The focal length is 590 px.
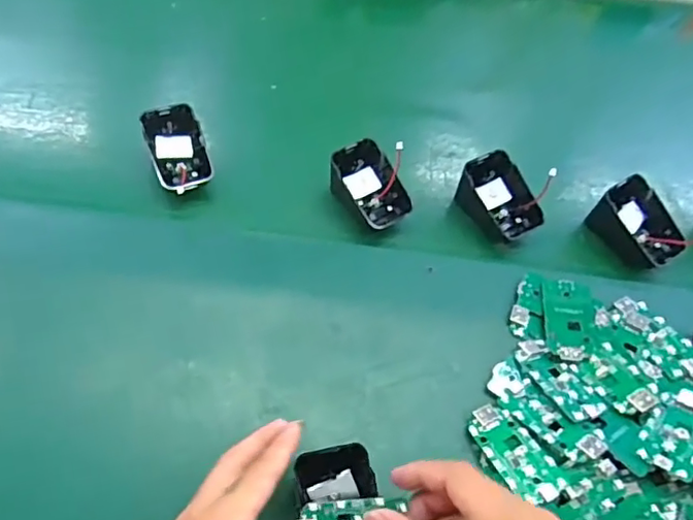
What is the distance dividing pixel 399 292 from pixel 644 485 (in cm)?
19.0

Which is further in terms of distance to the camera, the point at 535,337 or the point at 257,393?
the point at 535,337

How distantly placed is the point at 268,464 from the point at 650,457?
227 mm

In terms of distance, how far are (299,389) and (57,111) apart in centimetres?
33.1

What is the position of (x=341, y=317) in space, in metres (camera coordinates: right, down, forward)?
(-0.005, 0.041, 0.416)

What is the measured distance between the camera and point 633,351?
0.428m

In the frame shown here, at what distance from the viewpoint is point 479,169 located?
479mm

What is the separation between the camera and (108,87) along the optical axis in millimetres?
529

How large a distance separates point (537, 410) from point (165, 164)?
32.5cm

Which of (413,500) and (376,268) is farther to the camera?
(376,268)

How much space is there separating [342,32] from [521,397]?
19.13 inches

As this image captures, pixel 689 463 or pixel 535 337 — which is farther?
pixel 535 337

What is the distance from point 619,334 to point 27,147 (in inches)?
18.95

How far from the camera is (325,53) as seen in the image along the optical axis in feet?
2.299

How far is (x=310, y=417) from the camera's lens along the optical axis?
37.0 centimetres

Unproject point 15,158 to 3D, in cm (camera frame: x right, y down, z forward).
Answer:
(-27.6, -8.5, 46.6)

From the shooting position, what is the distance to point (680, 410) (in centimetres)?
39.1

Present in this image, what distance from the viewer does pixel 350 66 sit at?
2.355 feet

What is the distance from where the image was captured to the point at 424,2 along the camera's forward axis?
723 mm

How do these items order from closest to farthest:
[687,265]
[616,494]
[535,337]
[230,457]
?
[230,457], [616,494], [535,337], [687,265]

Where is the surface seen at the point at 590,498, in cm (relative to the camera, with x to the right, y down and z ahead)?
(14.1, 14.1, 35.7)

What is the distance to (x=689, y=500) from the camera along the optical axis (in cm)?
36.5

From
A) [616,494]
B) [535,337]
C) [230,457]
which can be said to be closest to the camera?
[230,457]
